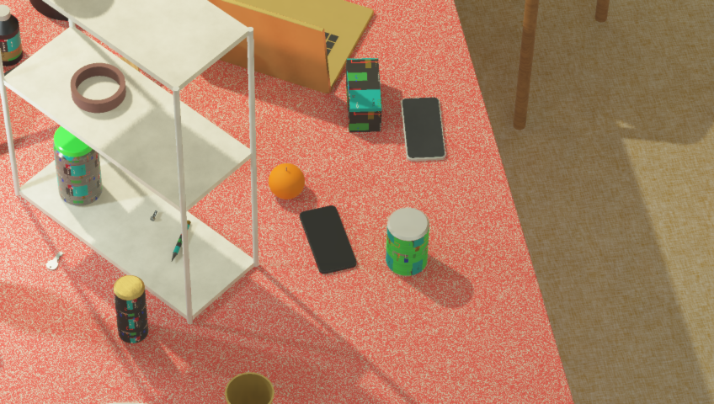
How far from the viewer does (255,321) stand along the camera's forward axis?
431.2 cm

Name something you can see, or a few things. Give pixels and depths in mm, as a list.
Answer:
- phone (423,129): 4586 mm
- laptop (297,39): 4518 mm

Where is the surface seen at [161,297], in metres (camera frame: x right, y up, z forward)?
(-0.343, -0.167, 4.331)

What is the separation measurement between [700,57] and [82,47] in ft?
5.790

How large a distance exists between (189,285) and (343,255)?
31.9cm

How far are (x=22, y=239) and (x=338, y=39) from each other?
0.742 m

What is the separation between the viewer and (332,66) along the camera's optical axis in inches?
184.05

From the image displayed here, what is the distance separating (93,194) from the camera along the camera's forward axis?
174.75 inches

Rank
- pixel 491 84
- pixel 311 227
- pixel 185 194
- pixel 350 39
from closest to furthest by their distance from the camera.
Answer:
pixel 185 194 → pixel 311 227 → pixel 350 39 → pixel 491 84

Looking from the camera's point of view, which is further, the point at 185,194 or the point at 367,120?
the point at 367,120

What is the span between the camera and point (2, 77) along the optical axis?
4.234 meters

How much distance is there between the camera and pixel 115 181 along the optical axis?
4491 millimetres

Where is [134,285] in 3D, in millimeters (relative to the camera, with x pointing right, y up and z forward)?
(-377, -142, 4190)

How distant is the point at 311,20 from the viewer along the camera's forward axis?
186.97 inches

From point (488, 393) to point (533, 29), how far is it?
116.0 cm

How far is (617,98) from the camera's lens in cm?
545.9

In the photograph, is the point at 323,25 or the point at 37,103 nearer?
the point at 37,103

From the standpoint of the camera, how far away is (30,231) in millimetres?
4429
